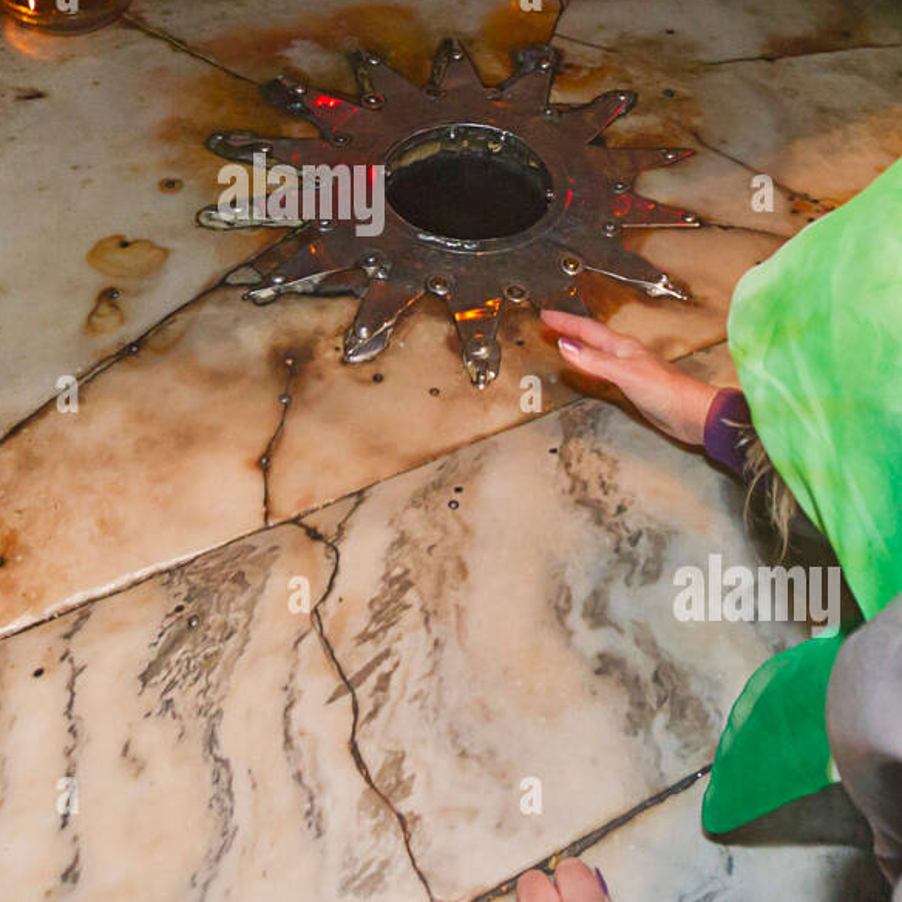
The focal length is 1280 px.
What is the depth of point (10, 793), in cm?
86.8
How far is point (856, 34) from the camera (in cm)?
156.4
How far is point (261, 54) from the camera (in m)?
1.509
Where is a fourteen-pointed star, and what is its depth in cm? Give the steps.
Pixel: (444, 201)
Opposite edges: (220, 196), (697, 221)
Apparent span = √((697 − 220)² + (221 − 196)²) = 478 px
Real span ≈ 49.0 cm
Distance from the camera = focal length × real span / apparent span = 1280 × 49.0 / 478 = 131.2 cm
